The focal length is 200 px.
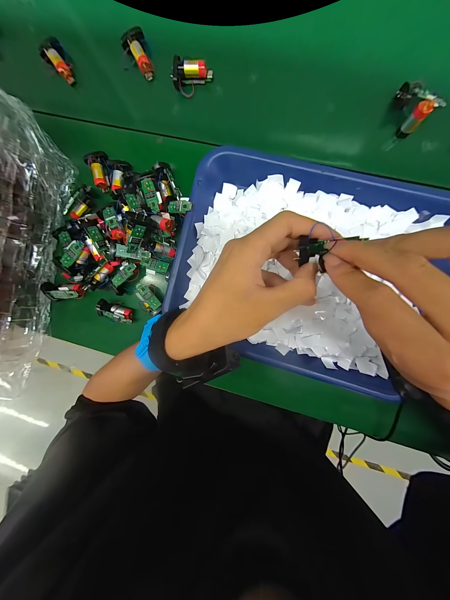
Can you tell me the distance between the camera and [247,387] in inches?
12.13

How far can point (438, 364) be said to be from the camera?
9.2cm

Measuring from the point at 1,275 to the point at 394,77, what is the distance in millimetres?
698

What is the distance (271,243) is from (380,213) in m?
0.208

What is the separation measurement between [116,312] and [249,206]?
24.2 centimetres

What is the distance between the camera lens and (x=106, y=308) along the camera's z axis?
0.947ft

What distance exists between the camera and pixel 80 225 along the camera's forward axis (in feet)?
0.812

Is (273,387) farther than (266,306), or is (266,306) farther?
(273,387)

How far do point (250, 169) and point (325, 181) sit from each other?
9.3 cm

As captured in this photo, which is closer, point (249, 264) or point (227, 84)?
point (249, 264)

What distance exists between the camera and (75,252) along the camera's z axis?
0.268 metres

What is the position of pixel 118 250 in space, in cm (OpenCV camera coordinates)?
(-14.4, -6.7, 26.8)

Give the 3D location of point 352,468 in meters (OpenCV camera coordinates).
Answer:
(0.638, 0.847, 0.994)

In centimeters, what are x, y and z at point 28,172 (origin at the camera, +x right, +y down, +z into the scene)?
(-24.8, -16.0, 25.0)

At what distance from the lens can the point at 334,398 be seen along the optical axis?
29.4 cm

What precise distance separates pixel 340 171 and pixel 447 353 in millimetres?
240

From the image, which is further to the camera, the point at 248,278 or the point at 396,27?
the point at 396,27

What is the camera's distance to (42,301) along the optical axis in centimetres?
32.1

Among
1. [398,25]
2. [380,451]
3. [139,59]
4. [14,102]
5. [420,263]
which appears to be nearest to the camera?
[420,263]

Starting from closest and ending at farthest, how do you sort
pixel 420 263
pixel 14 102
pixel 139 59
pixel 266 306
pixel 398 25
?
pixel 420 263
pixel 266 306
pixel 14 102
pixel 139 59
pixel 398 25

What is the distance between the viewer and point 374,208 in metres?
0.250

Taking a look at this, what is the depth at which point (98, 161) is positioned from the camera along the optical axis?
28.5 centimetres

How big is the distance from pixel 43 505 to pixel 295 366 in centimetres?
26.5
